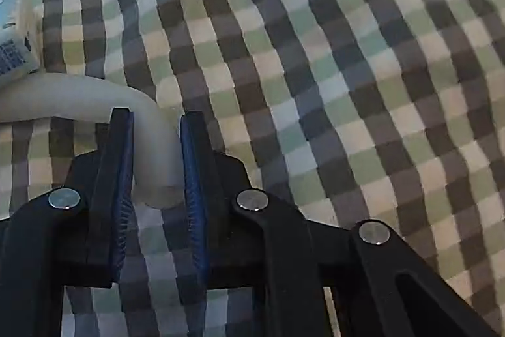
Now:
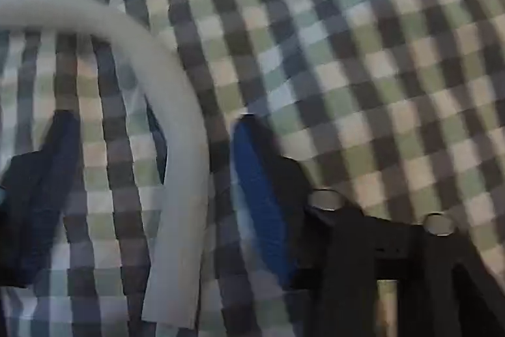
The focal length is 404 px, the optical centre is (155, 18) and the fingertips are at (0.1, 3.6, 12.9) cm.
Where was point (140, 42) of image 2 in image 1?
[141, 101]
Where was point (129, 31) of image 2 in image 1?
[128, 88]
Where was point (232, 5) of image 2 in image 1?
[242, 52]
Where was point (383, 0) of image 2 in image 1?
[411, 47]
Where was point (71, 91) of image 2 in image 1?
[68, 154]
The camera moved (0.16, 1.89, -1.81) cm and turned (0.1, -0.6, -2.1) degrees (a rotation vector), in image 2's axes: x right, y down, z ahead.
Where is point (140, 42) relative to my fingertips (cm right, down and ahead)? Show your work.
In image 1: (141, 101)
Lens distortion: small
Corrected for the turn = (141, 101) rotated by (-0.1, 0.6, 2.1) degrees = (142, 101)
Parallax in y = 101 - 42 = 59 px
Pixels from centre = 101 - 18 = 83 px
Depth = (focal length * move down - pixels from centre * move ahead) / parallax = (404 * 1.89 - 83 * (-1.81)) / 59 = (763.56 - (-150.23)) / 59 = 913.79 / 59 = 15.5 cm
Right of the camera = (x - centre x) * depth / focal length = (140 - 155) * 15.5 / 404 = -0.6 cm
Down from the camera = (y - centre y) * depth / focal length = (42 - 18) * 15.5 / 404 = 0.9 cm
Offset = (right, down, depth) - fingertips = (-0.6, 0.9, 15.5) - (0.1, 3.6, 12.9) = (-0.7, -2.7, 2.6) cm
Would closing now pinch that exact spot? no
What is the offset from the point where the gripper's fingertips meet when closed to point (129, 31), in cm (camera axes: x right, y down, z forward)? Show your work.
In image 1: (128, 88)
Lens distortion: small
Corrected for the turn = (128, 88) rotated by (-0.1, 0.6, 2.1) degrees = (130, 88)
Parallax in y = 88 - 31 = 57 px
Pixels from centre = 88 - 18 = 70 px
Depth = (focal length * move down - pixels from centre * move ahead) / parallax = (404 * 1.89 - 70 * (-1.81)) / 57 = (763.56 - (-126.7)) / 57 = 890.26 / 57 = 15.6 cm
Right of the camera = (x - centre x) * depth / focal length = (129 - 155) * 15.6 / 404 = -1.0 cm
Down from the camera = (y - centre y) * depth / focal length = (31 - 18) * 15.6 / 404 = 0.5 cm
Offset = (right, down, depth) - fingertips = (-1.0, 0.5, 15.6) - (0.1, 3.6, 12.9) = (-1.1, -3.1, 2.7) cm
Would closing now pinch that exact spot? no
